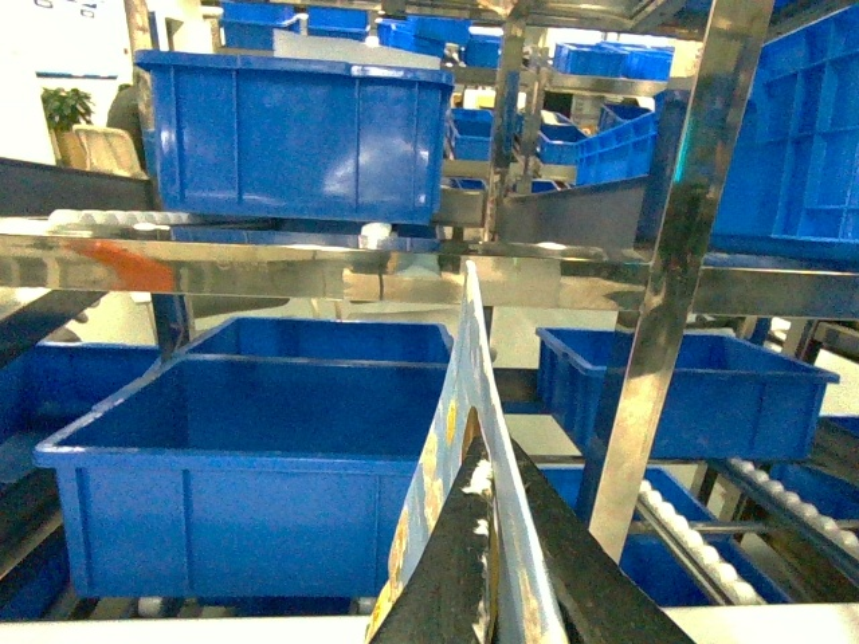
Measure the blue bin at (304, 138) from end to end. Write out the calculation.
Actual span ≈ 31.9 cm
Edges: (158, 131), (442, 145)
Apparent span = √((442 − 158)² + (145 − 131)²) = 284 px
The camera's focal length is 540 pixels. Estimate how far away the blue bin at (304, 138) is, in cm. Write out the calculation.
Depth = focal length × actual span / apparent span = 540 × 31.9 / 284 = 60.7 cm
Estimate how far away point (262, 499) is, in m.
0.533
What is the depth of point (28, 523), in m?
0.673
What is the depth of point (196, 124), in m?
0.599
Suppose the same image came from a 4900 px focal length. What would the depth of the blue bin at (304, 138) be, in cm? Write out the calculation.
Depth = focal length × actual span / apparent span = 4900 × 31.9 / 284 = 550.4 cm
